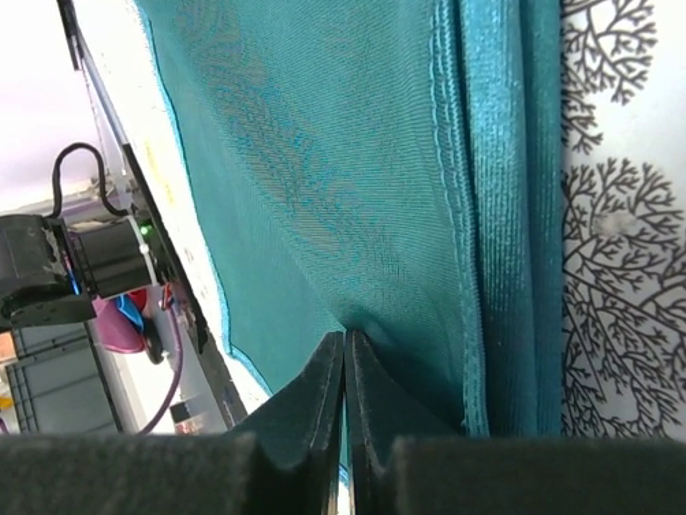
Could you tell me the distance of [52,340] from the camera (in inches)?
94.12

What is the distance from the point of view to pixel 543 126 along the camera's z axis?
0.070m

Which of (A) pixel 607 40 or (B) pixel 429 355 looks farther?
(B) pixel 429 355

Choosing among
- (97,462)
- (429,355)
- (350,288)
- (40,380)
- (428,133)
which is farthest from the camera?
(40,380)

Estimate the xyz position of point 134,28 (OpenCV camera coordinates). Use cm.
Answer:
(-11.5, -12.7, 30.1)

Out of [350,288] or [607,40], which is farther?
[350,288]

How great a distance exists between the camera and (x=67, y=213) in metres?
0.770

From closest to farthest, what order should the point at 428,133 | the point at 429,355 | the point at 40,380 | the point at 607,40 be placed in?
the point at 607,40, the point at 428,133, the point at 429,355, the point at 40,380

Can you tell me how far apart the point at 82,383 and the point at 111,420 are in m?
0.212

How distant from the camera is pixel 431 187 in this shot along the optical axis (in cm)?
9.3

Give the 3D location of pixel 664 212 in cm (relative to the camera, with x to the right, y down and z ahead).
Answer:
(3.8, -0.5, 6.3)

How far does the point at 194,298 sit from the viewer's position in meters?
0.413

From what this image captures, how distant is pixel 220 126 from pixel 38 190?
68.4 cm

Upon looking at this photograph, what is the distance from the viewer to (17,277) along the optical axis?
38.8 cm

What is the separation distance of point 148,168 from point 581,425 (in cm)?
39.5

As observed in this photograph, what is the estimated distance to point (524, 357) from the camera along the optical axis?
80mm

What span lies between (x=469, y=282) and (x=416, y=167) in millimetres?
26

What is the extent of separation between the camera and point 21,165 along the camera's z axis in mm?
716

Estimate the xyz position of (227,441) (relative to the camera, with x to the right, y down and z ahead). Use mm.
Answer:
(-7, 12, 33)

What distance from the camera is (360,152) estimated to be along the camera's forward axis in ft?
0.376

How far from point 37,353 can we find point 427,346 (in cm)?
264.5

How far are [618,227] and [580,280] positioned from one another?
0.011m

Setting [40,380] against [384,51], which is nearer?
[384,51]
